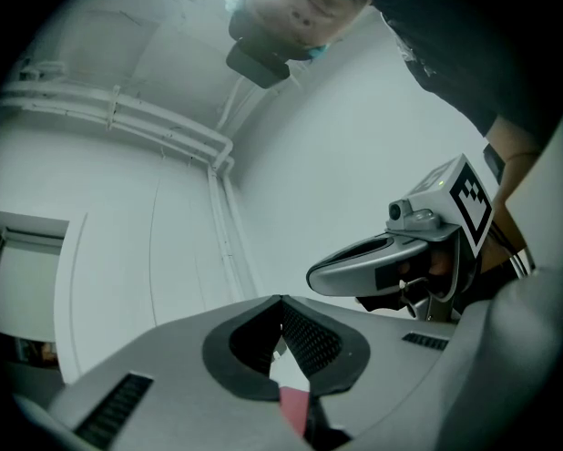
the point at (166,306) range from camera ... 0.568 m.
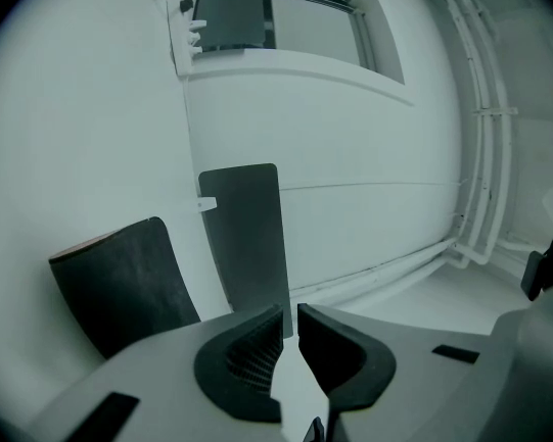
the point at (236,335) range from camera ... 0.061 m.
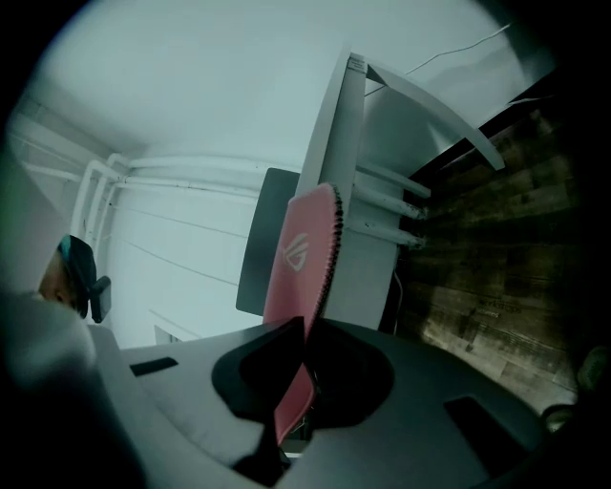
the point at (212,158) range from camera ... 0.812 m.
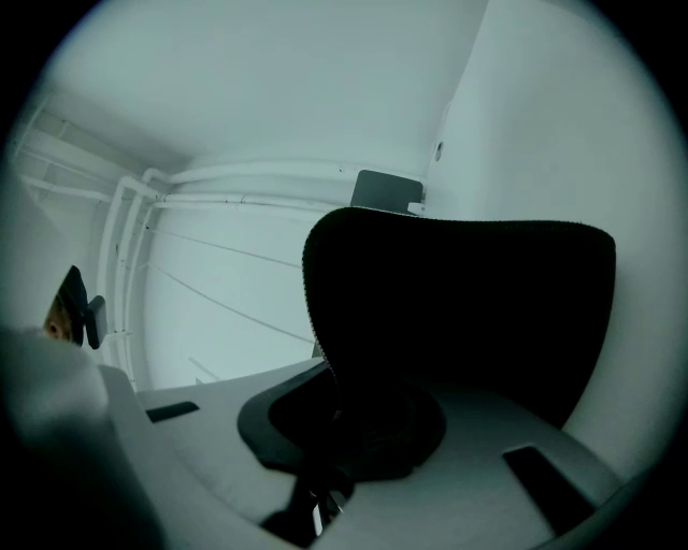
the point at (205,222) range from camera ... 0.862 m.
